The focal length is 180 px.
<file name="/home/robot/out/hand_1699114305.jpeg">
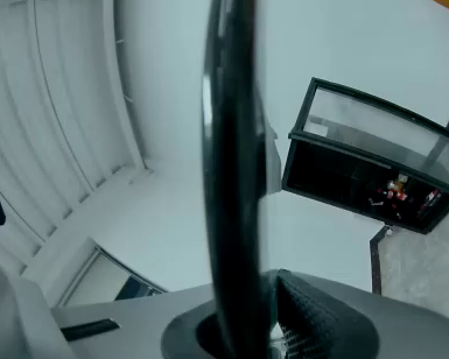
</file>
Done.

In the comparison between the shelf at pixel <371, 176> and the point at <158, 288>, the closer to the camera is the shelf at pixel <371, 176>.
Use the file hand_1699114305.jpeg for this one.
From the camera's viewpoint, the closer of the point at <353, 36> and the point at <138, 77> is the point at <353, 36>.
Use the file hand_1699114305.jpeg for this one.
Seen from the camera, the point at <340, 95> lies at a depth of 73.6 centimeters.
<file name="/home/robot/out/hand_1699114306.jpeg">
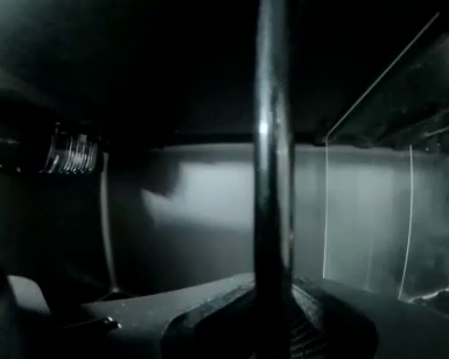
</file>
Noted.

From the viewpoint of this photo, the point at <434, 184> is 15.4 centimeters away.
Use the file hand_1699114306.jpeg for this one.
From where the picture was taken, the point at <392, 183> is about 18.2 centimeters away.
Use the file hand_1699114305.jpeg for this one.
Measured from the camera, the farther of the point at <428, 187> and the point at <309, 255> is the point at <309, 255>.
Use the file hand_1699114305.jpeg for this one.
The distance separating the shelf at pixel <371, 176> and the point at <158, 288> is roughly 178.4 centimeters.
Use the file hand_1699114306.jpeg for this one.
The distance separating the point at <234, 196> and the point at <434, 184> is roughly 33.2 centimeters.
